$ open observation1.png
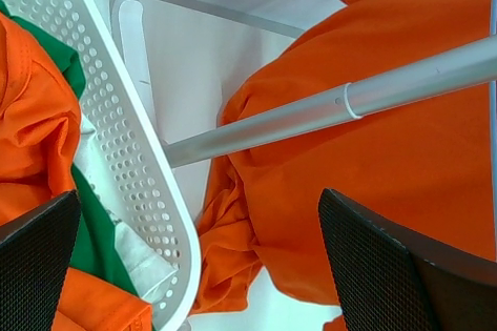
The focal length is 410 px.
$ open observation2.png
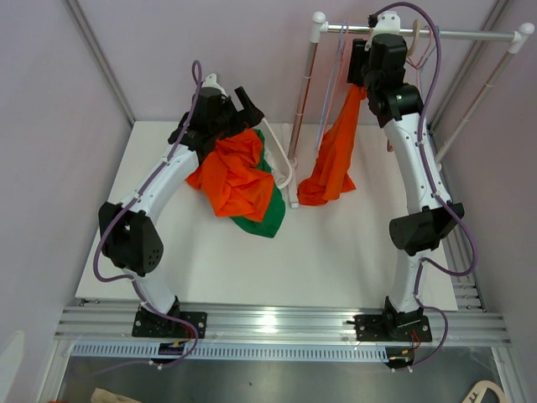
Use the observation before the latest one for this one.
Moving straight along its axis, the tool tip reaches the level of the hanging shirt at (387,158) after 129mm.
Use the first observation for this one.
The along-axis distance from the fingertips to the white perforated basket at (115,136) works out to 170mm.
